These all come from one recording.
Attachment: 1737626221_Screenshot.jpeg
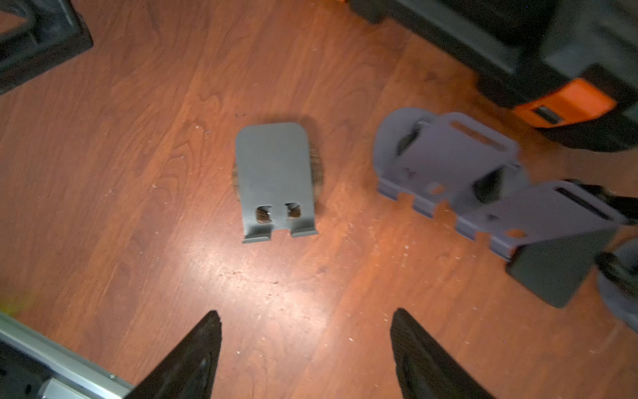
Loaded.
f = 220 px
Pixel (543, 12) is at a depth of 17 cm.
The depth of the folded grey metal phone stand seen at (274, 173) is 21 cm.
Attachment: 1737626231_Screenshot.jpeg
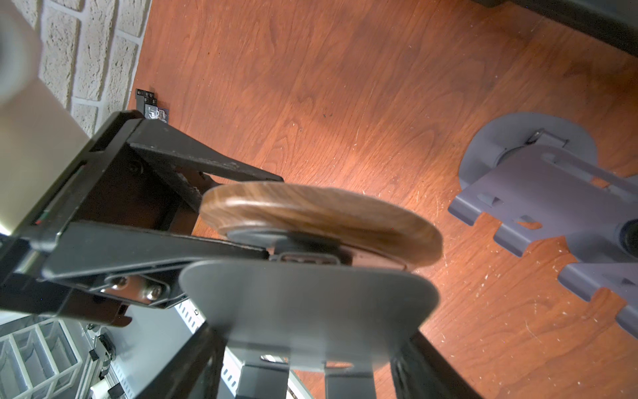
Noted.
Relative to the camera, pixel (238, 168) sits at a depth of 10 cm.
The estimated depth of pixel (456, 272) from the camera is 22 cm.
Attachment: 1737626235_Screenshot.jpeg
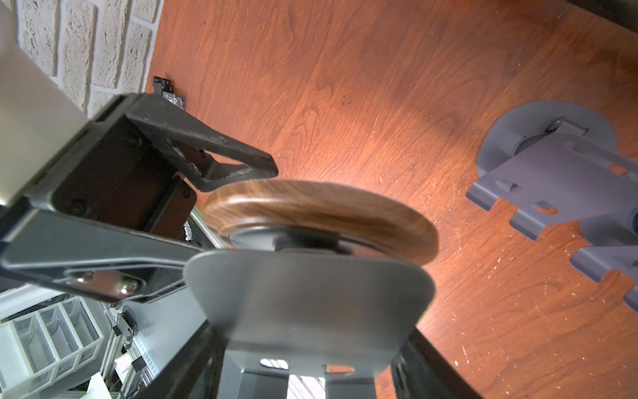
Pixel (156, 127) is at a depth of 13 cm.
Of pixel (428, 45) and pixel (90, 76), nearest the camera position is pixel (428, 45).
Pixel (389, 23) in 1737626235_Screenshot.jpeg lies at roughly 23 cm from the camera.
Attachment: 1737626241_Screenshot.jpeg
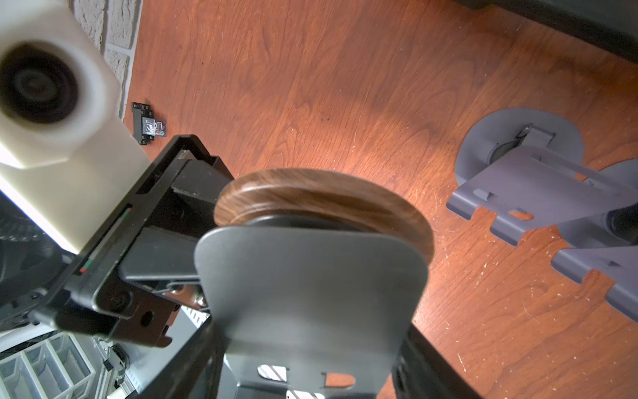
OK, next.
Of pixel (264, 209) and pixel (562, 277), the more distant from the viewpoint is pixel (562, 277).
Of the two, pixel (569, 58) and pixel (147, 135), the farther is pixel (147, 135).
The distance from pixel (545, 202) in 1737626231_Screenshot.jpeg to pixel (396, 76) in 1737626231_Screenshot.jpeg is 16 cm.
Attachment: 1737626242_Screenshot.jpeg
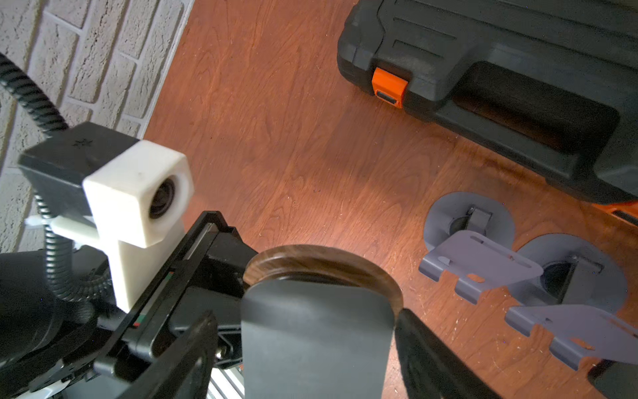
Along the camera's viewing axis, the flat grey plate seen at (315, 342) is 9 cm out.
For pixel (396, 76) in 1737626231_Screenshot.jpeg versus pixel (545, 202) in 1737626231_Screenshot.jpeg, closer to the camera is pixel (545, 202) in 1737626231_Screenshot.jpeg.
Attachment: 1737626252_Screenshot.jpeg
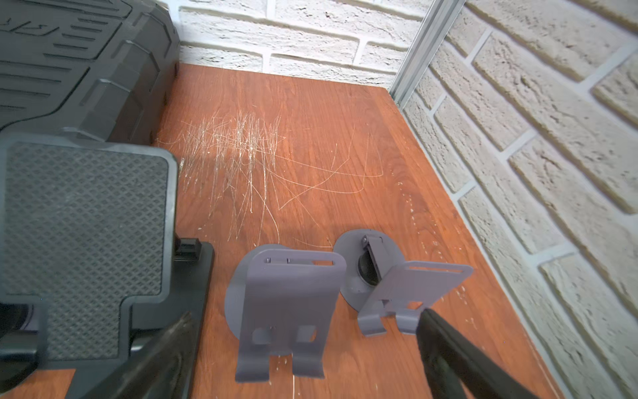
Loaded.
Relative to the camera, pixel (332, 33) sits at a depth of 38 cm.
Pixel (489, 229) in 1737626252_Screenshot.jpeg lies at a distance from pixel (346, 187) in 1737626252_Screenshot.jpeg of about 21 cm.
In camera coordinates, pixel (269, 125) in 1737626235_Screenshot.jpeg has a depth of 33 cm.
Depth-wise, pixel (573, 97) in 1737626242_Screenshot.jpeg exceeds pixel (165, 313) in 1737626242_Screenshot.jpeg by 6 cm.
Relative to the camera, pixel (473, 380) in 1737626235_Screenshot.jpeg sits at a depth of 25 cm.
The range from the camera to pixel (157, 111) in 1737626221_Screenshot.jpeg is 23 cm.
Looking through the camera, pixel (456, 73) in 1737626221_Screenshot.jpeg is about 23 cm away.
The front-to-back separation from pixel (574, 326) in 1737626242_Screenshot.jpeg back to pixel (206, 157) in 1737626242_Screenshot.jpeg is 23 cm.
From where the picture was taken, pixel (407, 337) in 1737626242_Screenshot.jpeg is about 9 cm away.
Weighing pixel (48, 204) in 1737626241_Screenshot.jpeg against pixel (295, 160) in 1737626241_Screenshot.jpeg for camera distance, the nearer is pixel (48, 204) in 1737626241_Screenshot.jpeg.
